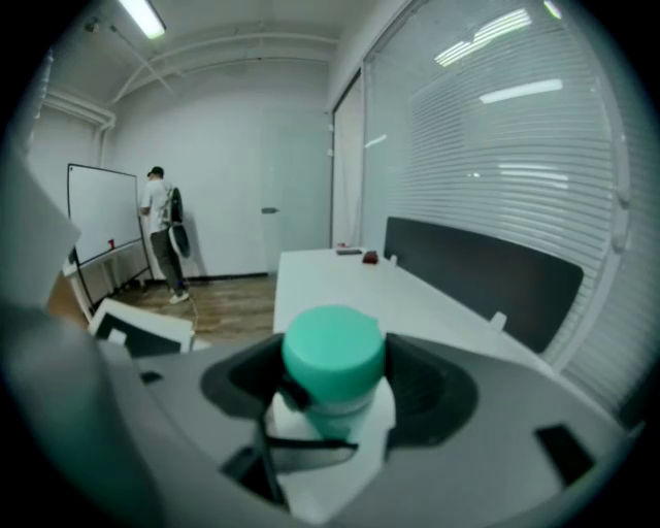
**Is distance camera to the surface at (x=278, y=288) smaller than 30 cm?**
nope

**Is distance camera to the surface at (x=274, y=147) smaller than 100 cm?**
nope

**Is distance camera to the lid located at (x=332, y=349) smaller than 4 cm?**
nope

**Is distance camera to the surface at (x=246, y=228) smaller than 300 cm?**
yep

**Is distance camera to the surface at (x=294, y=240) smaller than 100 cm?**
nope

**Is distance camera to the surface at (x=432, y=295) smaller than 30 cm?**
nope

